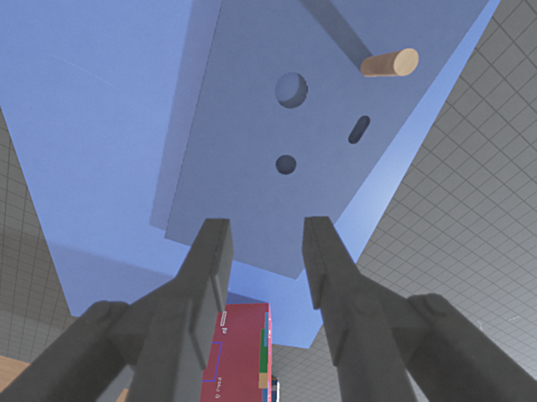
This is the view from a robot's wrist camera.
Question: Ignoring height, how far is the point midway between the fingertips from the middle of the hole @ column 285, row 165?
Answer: approximately 1cm

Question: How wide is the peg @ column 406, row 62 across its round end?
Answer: approximately 1cm

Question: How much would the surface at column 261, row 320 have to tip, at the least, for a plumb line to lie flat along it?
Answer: approximately 0°

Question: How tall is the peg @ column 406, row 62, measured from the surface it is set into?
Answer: approximately 4cm

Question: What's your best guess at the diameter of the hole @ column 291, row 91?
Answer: approximately 2cm

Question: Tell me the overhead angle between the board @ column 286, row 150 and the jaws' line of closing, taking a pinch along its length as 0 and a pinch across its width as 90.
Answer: approximately 66°

